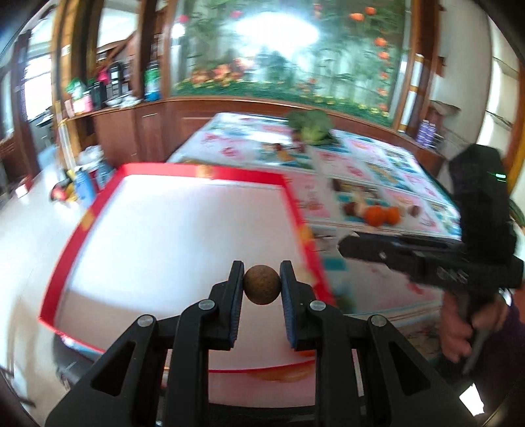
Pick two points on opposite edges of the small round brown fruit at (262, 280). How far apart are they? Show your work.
True span ~ 2.3 cm
Opposite edges: (262, 264), (262, 305)
Span in the image = 305 - 264 = 41 px
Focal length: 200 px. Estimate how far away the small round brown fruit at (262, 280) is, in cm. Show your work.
Distance from the camera = focal length * true span / span in the image = 200 * 2.3 / 41 = 11.2 cm
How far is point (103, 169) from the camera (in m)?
1.155
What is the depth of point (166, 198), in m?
0.256
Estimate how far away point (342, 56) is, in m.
1.018
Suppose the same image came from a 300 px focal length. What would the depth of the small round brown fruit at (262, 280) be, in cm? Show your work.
Distance from the camera = focal length * true span / span in the image = 300 * 2.3 / 41 = 16.8 cm
